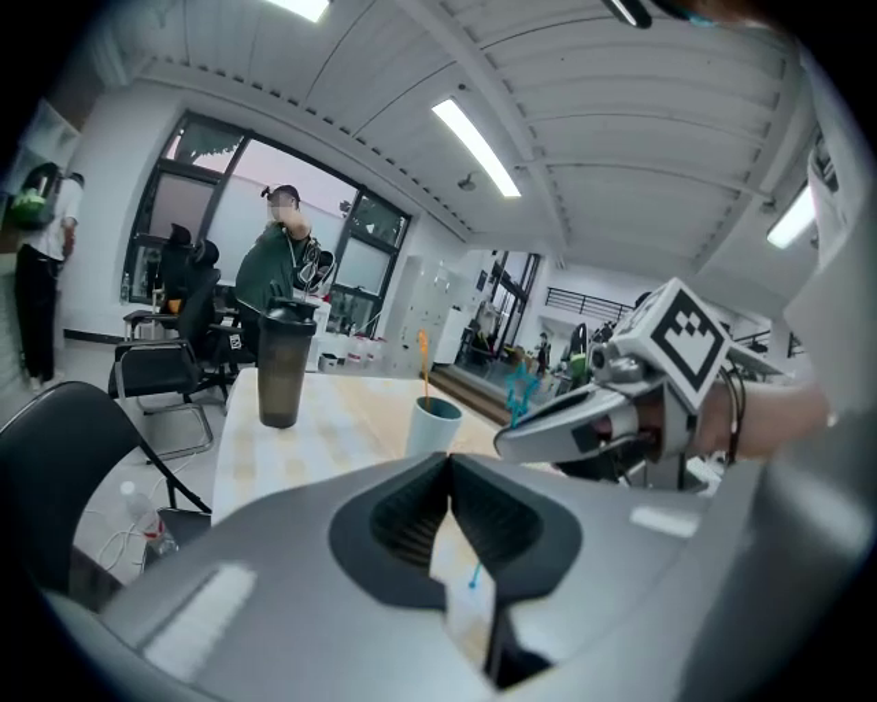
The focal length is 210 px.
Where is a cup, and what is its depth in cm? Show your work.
Pixel: (433, 428)
Opposite edges: (410, 424), (456, 432)
Apparent size = sqrt((456 - 410)**2 + (432 - 424)**2) = 47 px
Actual size ~ 6.9 cm
Distance = focal length * actual size / apparent size = 210 * 6.9 / 47 = 30.8 cm
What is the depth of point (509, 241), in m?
3.297
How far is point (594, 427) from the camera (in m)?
0.116
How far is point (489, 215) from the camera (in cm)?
297.0
